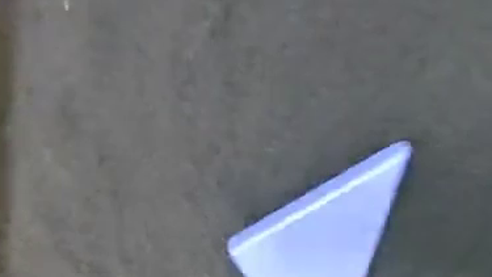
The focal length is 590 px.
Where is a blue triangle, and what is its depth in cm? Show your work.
Pixel: (324, 251)
Endpoints: (253, 224), (369, 266)
Size in pixels = sqrt((369 - 253)^2 + (266 - 224)^2) = 123 px
True size: about 3.1 cm
Depth = focal length * true size / size in pixels = 590 * 3.1 / 123 = 14.9 cm
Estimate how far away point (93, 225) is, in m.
0.147
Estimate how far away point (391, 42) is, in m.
0.132
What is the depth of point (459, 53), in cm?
13.3
